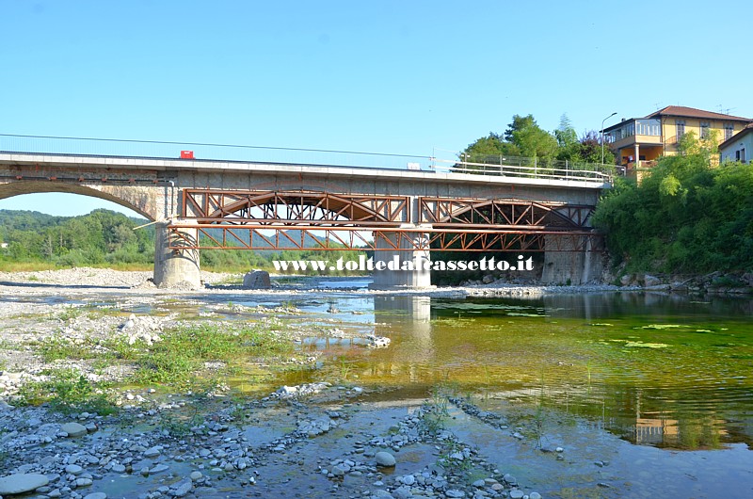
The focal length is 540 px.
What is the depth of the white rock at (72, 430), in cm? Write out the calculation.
Edges: (60, 429), (87, 429)
Actual size: about 28.2 cm
Size in the image = 87 - 60 = 27 px
Distance from the camera = focal length * actual size / size in the image = 540 * 28.2 / 27 = 564.0 cm
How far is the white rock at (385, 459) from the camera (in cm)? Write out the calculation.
Edges: (374, 460), (396, 460)
Actual size: about 20.2 cm
Size in the image = 396 - 374 = 22 px
Distance from the camera = focal length * actual size / size in the image = 540 * 20.2 / 22 = 495.8 cm
